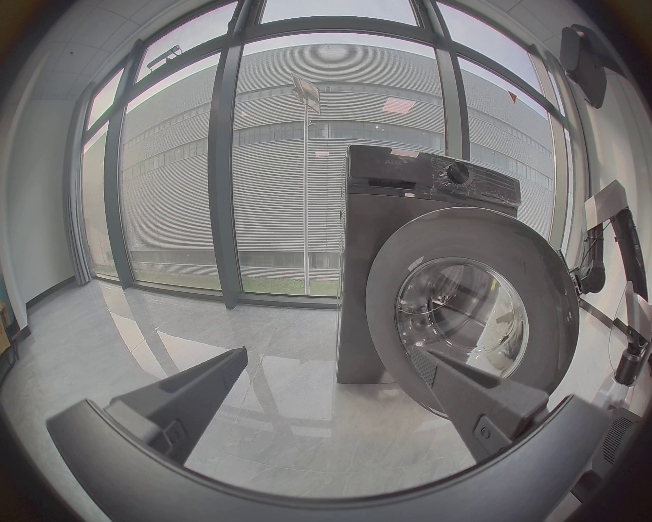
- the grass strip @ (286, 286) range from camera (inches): 48
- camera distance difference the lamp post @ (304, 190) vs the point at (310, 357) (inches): 10
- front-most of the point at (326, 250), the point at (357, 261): point at (357, 261)
